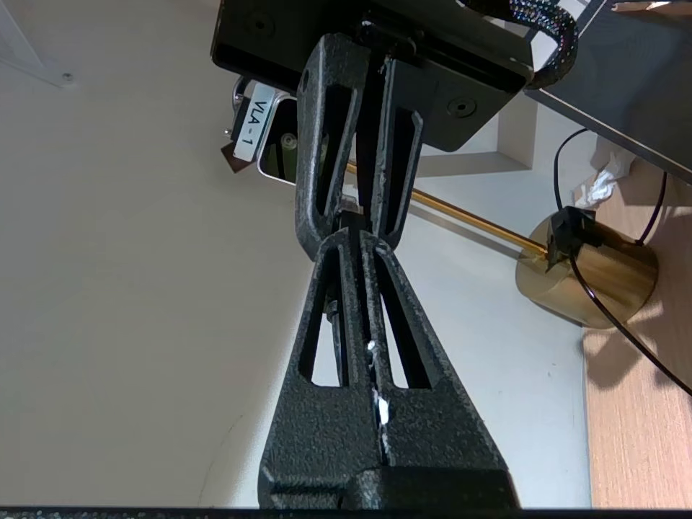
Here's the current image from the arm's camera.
What's the depth to pixel (104, 495)? Round it. Don't use digits. Thirty-five centimetres.
Please report the distance between the lens and pixel (319, 142). Round it. Don't use digits. Fifteen centimetres.
Depth to pixel (490, 58), please. Round it. Don't use digits. Seventeen centimetres.
Pixel (338, 83) closer than 9 centimetres to the lens? Write 1 for yes and 0 for no. 0
Range to pixel (310, 104)? Round it. Don't use digits. Sixteen centimetres.
